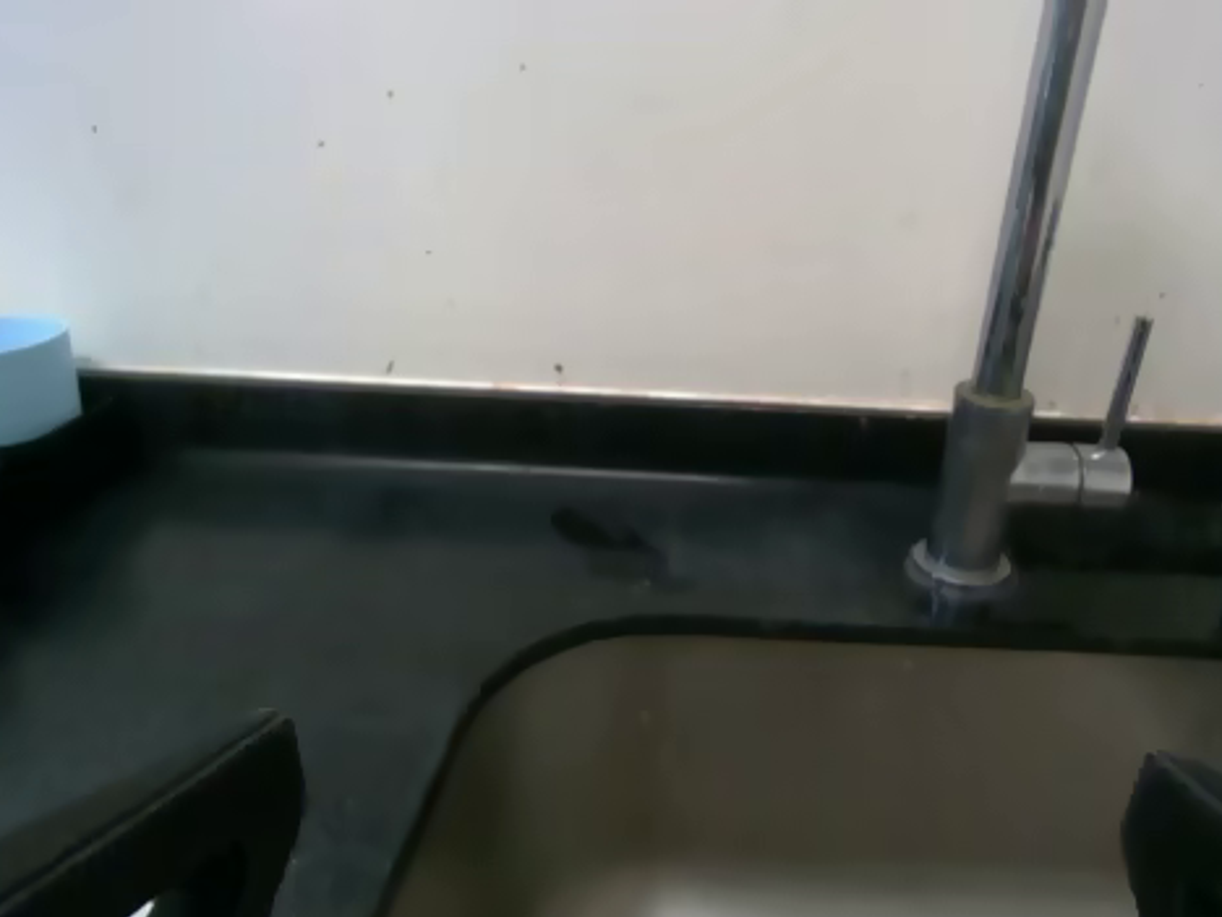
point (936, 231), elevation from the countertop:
0.148 m
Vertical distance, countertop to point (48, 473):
0.024 m
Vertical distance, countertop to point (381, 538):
0.000 m
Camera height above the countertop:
0.243 m
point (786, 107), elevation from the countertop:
0.207 m
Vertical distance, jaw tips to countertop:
0.167 m
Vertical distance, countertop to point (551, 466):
0.000 m
